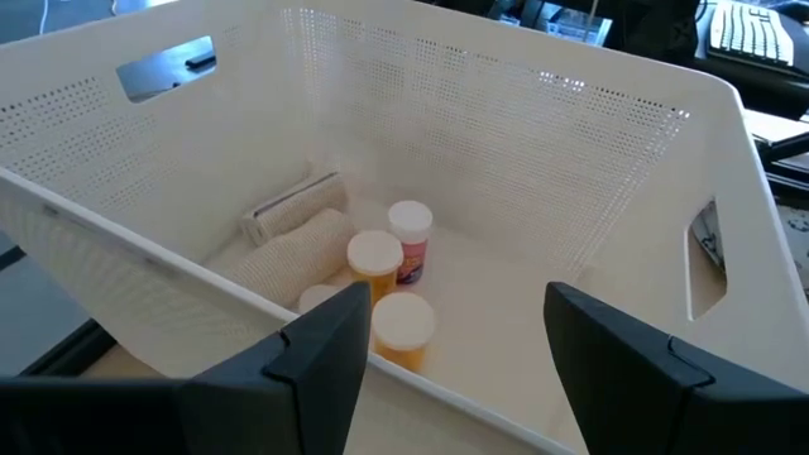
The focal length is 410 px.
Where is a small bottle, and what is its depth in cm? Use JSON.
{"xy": [408, 214], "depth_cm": 35.6}
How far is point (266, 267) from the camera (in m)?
0.345
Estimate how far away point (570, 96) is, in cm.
30.5
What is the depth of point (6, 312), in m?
0.328
